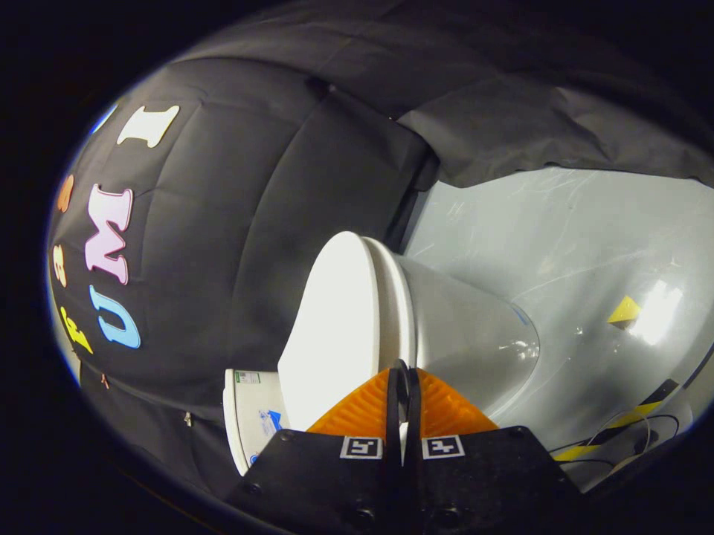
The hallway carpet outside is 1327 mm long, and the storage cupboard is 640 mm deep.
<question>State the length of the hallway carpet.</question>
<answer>The hallway carpet is 1327 mm long.</answer>
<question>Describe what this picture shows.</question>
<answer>A gripper with orange fingers points toward a white toilet-like fixture on a glossy grey floor, with a black backdrop decorated with colourful letters behind it.</answer>
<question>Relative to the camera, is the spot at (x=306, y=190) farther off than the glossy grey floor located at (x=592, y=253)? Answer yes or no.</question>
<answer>Yes</answer>
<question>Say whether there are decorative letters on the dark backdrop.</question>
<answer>Yes, there are decorative letters on the dark backdrop.</answer>
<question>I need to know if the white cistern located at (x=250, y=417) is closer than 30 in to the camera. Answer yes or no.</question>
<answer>Yes</answer>
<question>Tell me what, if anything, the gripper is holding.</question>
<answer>The gripper doesn't appear to be holding anything.</answer>
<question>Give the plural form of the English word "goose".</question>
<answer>Geese</answer>
